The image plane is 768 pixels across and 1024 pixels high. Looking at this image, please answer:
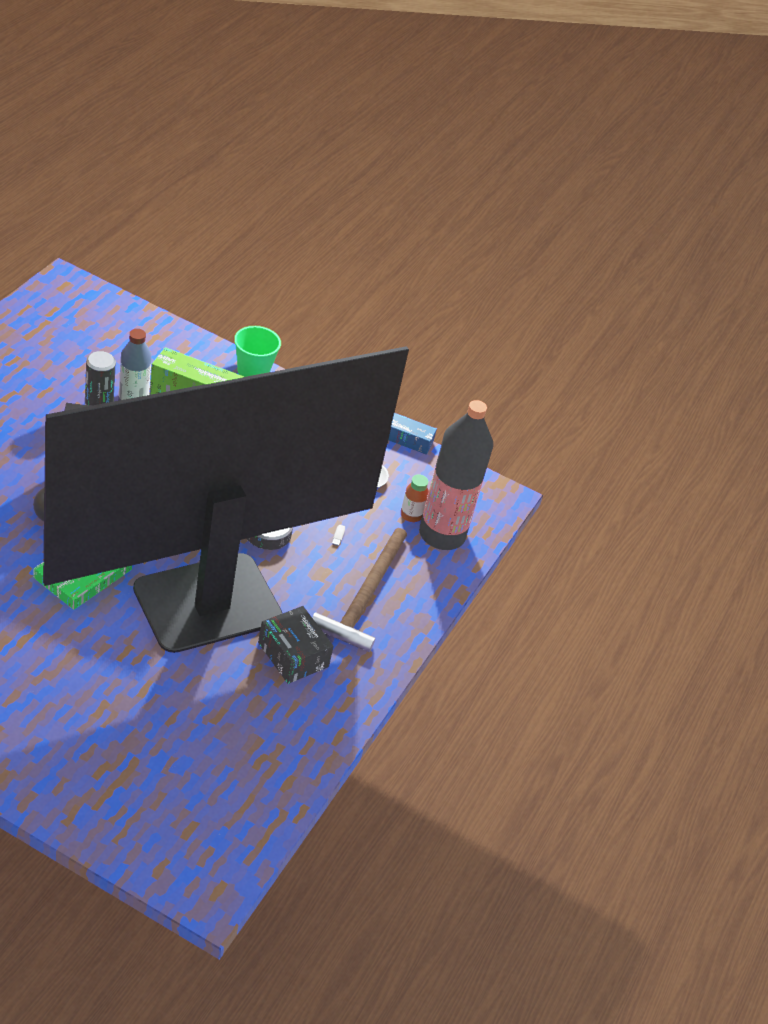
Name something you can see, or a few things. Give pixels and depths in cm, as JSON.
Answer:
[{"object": "box", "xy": [295, 644], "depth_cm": 249.0}, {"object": "bottle", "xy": [457, 480], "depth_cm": 265.2}]

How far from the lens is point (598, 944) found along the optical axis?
3045 millimetres

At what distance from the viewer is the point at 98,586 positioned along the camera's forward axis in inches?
100.69

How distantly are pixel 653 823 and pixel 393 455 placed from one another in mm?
1013

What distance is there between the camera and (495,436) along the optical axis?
406.5 centimetres

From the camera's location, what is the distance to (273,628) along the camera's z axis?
2.506 m

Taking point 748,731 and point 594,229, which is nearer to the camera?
point 748,731

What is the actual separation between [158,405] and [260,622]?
0.513 meters

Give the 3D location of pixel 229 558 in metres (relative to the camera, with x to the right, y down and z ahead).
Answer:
(-0.250, 0.075, 2.484)

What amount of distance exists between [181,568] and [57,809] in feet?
1.688

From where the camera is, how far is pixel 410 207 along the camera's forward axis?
4.752 m

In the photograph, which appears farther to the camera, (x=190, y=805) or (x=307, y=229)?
(x=307, y=229)

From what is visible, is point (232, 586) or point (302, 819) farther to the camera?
point (232, 586)

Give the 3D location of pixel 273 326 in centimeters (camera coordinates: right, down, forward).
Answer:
(-30.5, -51.2, 423.3)

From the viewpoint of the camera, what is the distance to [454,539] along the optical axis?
275.9cm

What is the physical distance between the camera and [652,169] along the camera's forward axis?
5.150 m

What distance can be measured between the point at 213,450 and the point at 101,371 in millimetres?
534

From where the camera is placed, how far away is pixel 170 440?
226.6cm
